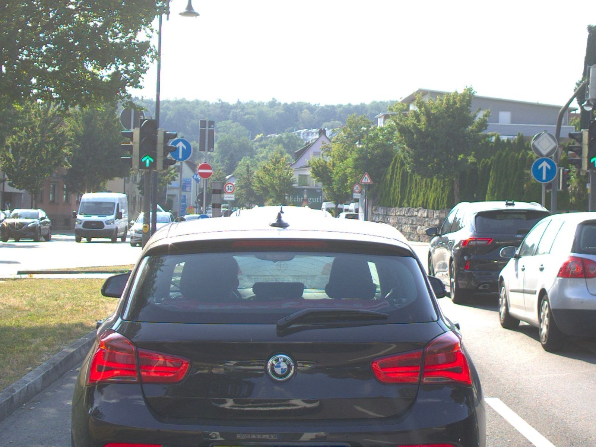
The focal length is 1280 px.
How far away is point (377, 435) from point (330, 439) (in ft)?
0.63

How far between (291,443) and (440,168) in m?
57.4

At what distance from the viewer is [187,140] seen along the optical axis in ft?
107

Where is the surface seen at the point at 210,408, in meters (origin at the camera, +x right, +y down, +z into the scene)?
(-0.34, 0.72, 4.99)

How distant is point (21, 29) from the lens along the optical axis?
51.2 ft

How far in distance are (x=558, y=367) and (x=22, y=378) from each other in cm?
514

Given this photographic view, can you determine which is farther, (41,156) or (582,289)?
(41,156)

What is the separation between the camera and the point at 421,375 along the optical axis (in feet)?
16.2

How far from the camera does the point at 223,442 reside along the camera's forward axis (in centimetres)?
481

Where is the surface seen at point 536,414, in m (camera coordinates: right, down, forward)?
(1.75, 1.39, 9.43)

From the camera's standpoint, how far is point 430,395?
4882 millimetres

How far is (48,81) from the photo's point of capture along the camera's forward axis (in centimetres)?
1628

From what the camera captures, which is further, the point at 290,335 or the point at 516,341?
the point at 516,341

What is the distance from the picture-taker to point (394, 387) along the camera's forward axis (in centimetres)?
491

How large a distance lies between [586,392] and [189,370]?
637 cm

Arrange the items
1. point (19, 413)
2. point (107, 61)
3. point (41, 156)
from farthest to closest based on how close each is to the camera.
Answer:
point (41, 156) > point (107, 61) > point (19, 413)

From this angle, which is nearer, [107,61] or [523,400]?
[523,400]

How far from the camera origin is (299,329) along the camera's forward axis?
4.89 meters

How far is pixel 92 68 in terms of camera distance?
53.3 feet

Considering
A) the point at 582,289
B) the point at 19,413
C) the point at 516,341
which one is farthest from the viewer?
the point at 516,341

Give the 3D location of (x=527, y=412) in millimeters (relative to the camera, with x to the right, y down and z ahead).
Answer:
(1683, 1377, 9388)

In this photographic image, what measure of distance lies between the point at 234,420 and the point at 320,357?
40 centimetres

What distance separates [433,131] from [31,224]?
20.0 meters
